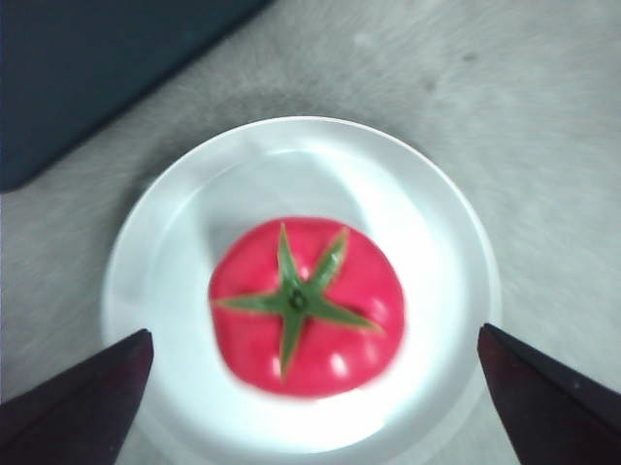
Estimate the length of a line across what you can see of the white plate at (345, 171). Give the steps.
True size: about 19.0 cm
Endpoints: (104, 292), (498, 289)
Apparent size = sqrt((498 - 104)^2 + (292 - 289)^2) = 394 px
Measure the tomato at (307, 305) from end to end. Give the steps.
True size: about 7.7 cm
Endpoints: (214, 321), (401, 290)
Apparent size = sqrt((401 - 214)^2 + (321 - 290)^2) = 190 px
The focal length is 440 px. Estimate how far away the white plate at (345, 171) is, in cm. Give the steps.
Distance = focal length * true size / apparent size = 440 * 19.0 / 394 = 21.2 cm
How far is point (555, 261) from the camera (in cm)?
23.3
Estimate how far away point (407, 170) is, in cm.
21.1
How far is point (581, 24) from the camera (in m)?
0.222
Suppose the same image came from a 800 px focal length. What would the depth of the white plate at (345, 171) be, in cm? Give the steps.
Distance = focal length * true size / apparent size = 800 * 19.0 / 394 = 38.6 cm
